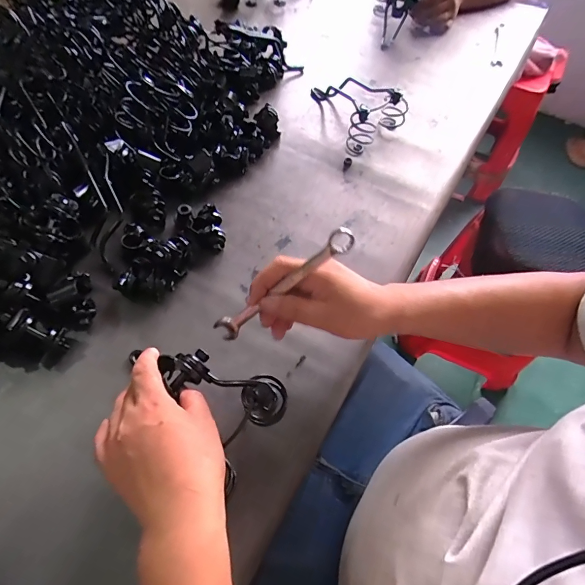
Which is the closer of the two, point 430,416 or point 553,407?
point 430,416

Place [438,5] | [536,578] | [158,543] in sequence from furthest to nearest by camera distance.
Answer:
[438,5] > [158,543] > [536,578]

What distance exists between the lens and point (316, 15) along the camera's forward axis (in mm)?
835

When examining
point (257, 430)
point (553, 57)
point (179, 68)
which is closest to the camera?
point (257, 430)

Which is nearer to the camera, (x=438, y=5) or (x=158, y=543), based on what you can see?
(x=158, y=543)

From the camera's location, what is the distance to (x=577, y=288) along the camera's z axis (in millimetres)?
382

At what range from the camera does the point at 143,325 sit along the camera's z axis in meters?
0.456

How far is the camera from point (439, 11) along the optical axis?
0.798m

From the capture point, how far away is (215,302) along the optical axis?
48.2 centimetres

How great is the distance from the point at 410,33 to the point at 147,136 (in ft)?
2.047

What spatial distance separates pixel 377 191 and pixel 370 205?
0.035 metres

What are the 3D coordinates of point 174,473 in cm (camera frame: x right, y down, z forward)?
(-8.4, 12.9, 27.3)

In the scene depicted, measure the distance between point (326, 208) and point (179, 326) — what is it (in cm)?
27.4

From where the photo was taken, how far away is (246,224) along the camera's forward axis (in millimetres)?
545

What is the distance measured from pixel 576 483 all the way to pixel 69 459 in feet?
1.417

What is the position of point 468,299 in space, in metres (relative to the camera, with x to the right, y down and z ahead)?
(0.174, 0.007, 0.379)

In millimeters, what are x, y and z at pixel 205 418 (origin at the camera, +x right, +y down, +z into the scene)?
(-74, 106, 323)

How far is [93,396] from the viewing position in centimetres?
41.1

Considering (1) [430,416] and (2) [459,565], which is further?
(1) [430,416]

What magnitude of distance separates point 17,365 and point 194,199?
0.298 meters

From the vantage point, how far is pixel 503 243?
0.887 meters

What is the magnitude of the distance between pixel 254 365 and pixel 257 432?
0.255 feet

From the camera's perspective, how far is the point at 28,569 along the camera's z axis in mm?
329
